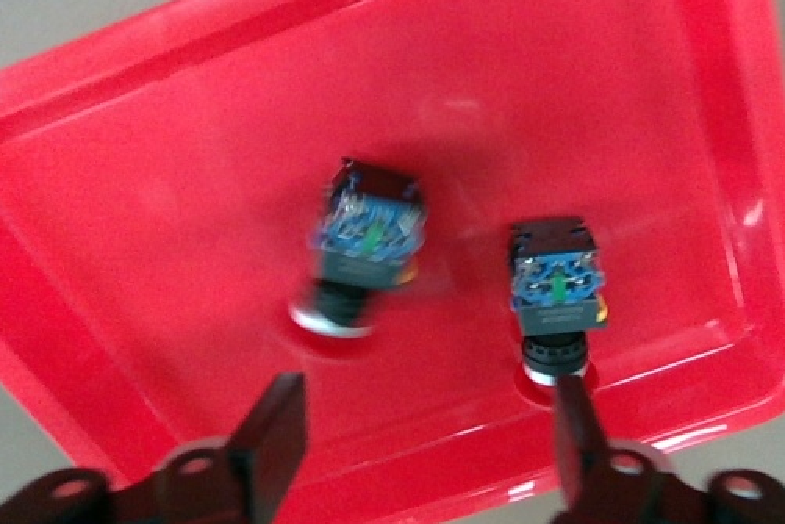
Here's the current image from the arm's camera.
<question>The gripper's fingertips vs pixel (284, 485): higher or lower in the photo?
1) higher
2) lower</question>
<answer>1</answer>
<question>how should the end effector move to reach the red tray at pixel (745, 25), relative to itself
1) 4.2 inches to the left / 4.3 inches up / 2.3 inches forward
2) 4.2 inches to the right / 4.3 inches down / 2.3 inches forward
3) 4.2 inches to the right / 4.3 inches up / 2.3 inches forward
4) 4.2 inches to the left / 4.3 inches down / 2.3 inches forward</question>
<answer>3</answer>
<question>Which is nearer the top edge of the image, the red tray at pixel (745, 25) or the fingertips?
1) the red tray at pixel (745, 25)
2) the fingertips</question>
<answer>1</answer>
